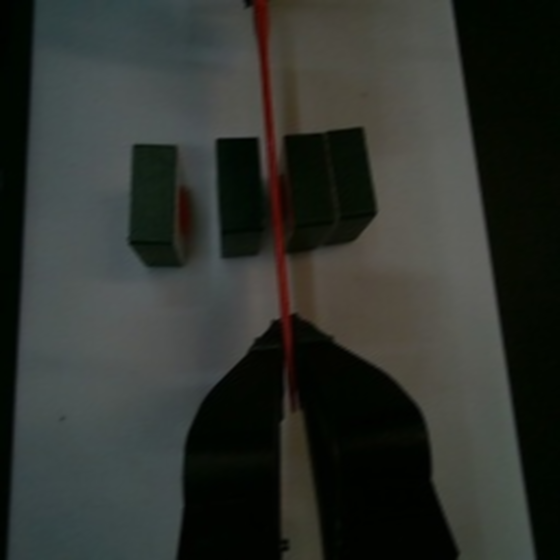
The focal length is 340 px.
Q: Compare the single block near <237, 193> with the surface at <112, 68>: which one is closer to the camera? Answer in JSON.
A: {"answer": "single block near <237, 193>"}
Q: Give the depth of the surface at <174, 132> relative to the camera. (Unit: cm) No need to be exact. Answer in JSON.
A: {"answer_cm": 17}
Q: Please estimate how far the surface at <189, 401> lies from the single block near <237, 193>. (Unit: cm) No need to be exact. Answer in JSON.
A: {"answer_cm": 7}
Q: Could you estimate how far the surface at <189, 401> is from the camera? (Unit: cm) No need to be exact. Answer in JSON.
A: {"answer_cm": 15}
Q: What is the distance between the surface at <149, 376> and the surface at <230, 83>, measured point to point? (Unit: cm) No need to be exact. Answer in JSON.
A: {"answer_cm": 12}
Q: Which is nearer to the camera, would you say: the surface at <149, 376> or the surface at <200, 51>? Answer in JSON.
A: {"answer": "surface at <149, 376>"}
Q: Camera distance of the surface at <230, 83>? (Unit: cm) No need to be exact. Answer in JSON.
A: {"answer_cm": 18}
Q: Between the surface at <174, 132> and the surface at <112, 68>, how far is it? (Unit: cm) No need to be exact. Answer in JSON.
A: {"answer_cm": 4}
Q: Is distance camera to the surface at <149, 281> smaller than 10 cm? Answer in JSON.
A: {"answer": false}
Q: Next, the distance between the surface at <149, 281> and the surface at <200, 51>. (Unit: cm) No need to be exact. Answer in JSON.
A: {"answer_cm": 10}
